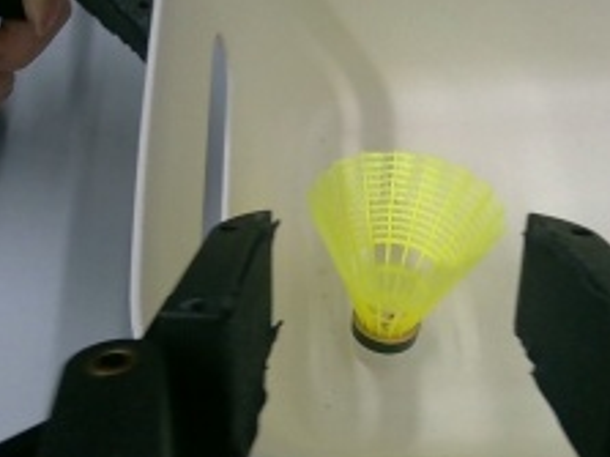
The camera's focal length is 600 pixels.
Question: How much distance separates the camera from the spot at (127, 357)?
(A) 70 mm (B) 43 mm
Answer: A

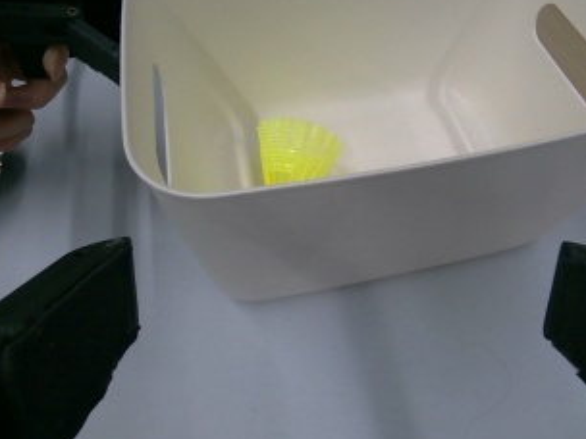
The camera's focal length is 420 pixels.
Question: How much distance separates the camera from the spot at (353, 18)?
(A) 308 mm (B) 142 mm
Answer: A

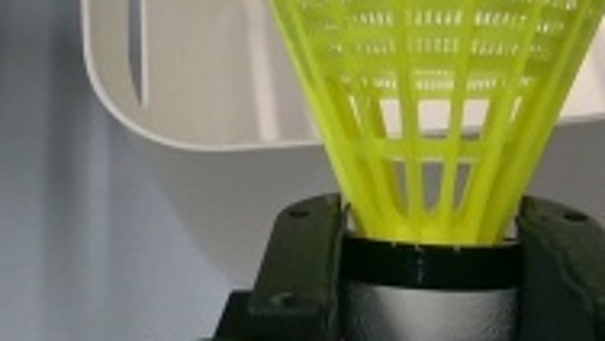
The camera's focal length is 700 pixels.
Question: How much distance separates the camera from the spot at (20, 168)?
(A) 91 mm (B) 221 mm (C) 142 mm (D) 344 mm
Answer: D

